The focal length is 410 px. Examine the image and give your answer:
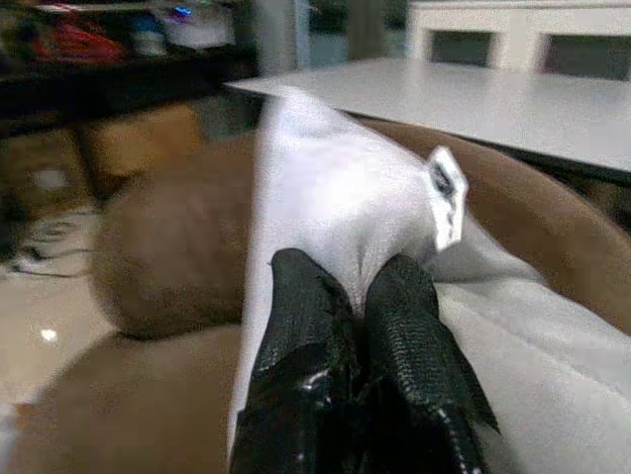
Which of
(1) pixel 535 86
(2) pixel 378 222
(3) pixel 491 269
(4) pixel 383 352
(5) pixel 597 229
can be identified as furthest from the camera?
(1) pixel 535 86

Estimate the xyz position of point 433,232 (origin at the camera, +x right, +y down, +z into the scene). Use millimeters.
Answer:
(30, -1, 103)

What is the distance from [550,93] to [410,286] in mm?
980

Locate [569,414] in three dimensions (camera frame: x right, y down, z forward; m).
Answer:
(0.048, 0.033, 0.077)

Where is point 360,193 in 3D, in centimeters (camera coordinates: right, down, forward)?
(1.0, -1.0, 9.2)

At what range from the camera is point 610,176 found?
52.2 cm

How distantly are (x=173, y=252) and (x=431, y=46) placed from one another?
3.363ft

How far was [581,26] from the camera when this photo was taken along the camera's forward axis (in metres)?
0.948

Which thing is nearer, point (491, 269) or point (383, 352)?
point (383, 352)

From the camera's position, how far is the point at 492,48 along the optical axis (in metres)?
1.114

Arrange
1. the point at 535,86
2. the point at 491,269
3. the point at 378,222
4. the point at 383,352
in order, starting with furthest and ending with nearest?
the point at 535,86 > the point at 491,269 > the point at 378,222 > the point at 383,352

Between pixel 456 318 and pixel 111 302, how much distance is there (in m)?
0.731

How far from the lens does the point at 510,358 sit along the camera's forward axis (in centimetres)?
8.6

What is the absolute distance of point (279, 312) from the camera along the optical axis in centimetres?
7.0

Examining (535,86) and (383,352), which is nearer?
(383,352)

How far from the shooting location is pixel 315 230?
0.296 ft

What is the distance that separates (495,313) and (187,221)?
67.4 cm

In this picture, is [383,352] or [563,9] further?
[563,9]

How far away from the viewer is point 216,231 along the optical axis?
718 mm

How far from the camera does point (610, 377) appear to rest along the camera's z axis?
0.079 meters

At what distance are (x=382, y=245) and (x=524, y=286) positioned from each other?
0.166 ft

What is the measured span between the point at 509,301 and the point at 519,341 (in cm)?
1.5

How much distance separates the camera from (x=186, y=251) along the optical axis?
2.342ft
